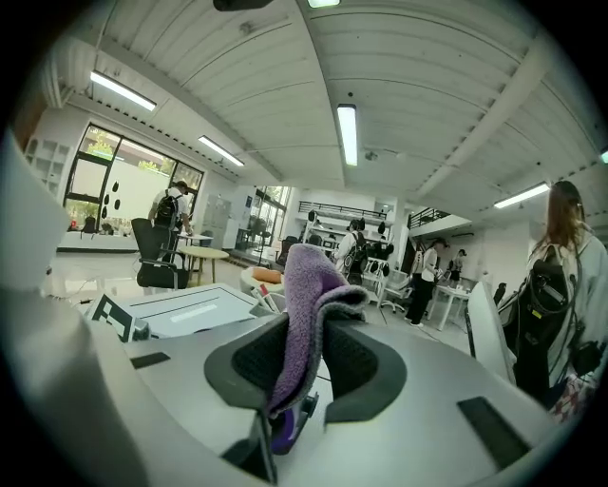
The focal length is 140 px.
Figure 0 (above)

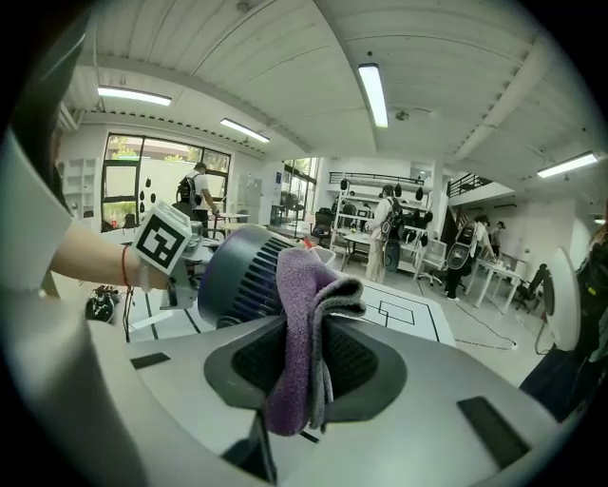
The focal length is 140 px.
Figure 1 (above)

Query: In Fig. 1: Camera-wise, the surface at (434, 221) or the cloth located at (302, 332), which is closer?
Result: cloth located at (302, 332)
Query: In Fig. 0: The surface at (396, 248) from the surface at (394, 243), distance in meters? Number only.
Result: 0.13
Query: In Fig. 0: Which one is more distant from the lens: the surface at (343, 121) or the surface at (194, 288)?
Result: surface at (343, 121)
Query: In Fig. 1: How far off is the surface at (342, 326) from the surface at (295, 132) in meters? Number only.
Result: 3.93
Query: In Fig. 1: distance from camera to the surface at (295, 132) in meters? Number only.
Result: 2.90
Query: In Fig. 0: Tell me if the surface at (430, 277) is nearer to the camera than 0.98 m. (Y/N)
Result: N
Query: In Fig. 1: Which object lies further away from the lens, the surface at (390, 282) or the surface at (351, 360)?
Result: surface at (390, 282)
